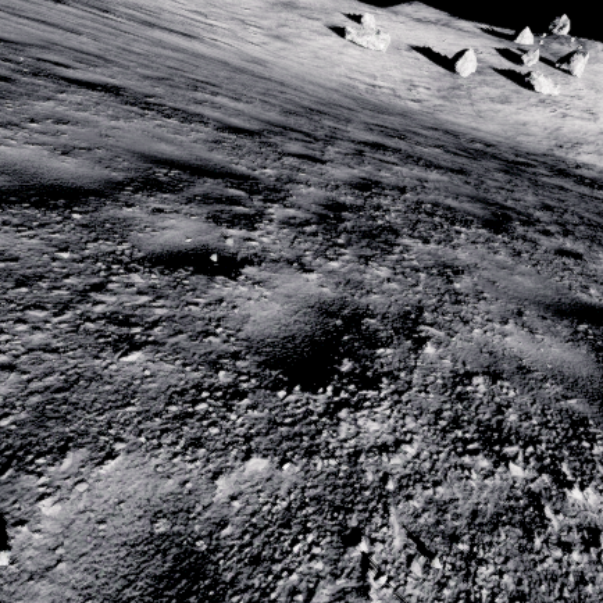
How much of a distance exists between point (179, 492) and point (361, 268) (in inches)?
94.8

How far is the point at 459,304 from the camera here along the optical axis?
360 centimetres

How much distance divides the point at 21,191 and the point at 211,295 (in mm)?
1520

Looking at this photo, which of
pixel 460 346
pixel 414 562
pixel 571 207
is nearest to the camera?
pixel 414 562

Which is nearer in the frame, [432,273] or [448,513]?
[448,513]

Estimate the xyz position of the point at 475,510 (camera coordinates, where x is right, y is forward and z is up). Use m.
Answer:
(0.72, 1.90, -0.85)

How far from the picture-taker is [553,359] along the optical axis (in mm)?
3308

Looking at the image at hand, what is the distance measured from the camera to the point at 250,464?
175 cm

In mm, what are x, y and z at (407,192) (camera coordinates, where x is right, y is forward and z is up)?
(1629, 6591, 1684)

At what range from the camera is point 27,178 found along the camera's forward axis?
10.2 ft

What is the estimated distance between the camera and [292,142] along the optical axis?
711cm

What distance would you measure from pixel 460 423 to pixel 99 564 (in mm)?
1713

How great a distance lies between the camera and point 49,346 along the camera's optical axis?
1.92m

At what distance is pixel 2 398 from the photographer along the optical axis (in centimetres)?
166

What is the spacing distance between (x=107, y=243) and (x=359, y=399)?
5.76 ft

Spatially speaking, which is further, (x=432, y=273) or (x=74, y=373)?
(x=432, y=273)

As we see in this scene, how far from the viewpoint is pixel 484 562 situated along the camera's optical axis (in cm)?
172

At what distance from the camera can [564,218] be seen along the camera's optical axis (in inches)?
355

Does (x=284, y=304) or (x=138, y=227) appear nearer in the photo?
(x=284, y=304)

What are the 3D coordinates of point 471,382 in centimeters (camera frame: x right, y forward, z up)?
(102, 269, -47)

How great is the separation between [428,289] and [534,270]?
2.25 metres

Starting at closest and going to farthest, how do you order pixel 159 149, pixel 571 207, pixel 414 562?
pixel 414 562 < pixel 159 149 < pixel 571 207

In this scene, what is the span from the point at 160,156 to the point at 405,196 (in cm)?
350
